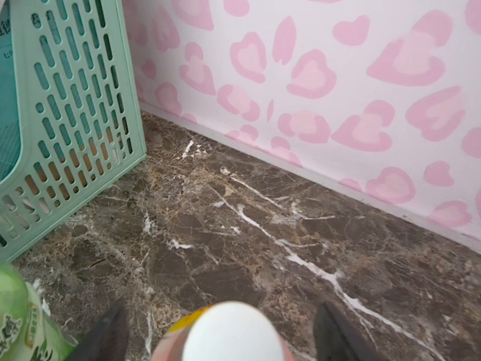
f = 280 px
The white cap near [232, 354], left or right of the fingertips, and how much in millimeters? Roughly is fine. Answer in JSON. Use signs: + is right. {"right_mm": 3}
